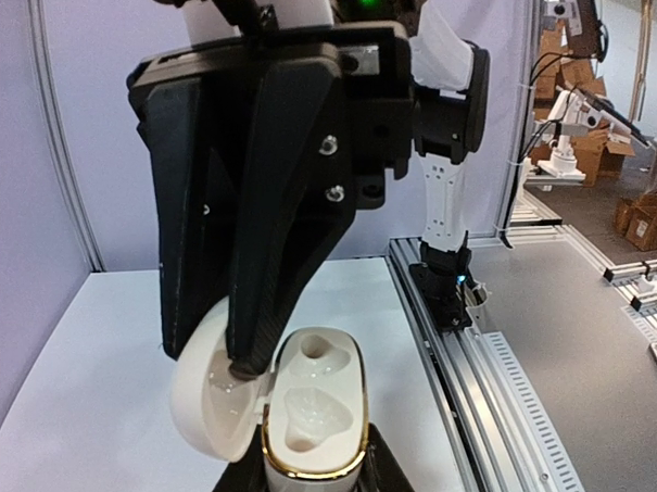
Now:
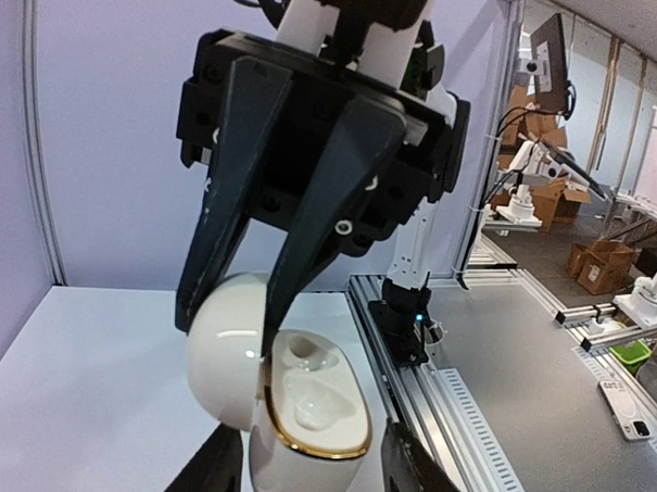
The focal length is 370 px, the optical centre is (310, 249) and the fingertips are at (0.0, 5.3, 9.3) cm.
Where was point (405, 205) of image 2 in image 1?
[401, 138]
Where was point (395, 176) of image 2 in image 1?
[370, 115]
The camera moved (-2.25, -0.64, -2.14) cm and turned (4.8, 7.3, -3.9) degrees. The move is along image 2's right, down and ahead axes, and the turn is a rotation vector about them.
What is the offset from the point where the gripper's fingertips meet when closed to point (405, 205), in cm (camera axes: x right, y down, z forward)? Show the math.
Same point in image 1: (401, 138)
Lens distortion: small
Without the rotation = (401, 138) rotated by (-4.8, -7.3, 3.9) degrees = (357, 178)
Parallax in x = 357 - 405 = -48 px
Pixels from centre = 357 - 310 = 47 px
Depth = (focal length * move right - pixels from centre * move ahead) / parallax = (370 * (-2.25) - 47 * (-2.14)) / (-48) = (-832.5 - (-100.58)) / (-48) = -731.92 / (-48) = 15.2 cm
Right of the camera = (x - centre x) * depth / focal length = (405 - 310) * 15.2 / 370 = 3.9 cm
Down from the camera = (y - centre y) * depth / focal length = (205 - 249) * 15.2 / 370 = -1.8 cm
From the fingertips = (right, down, depth) - fingertips = (3.9, -1.8, 15.2) - (0.0, 5.3, 9.3) = (3.9, -7.1, 5.9) cm
Would the fingertips close on that exact spot? no
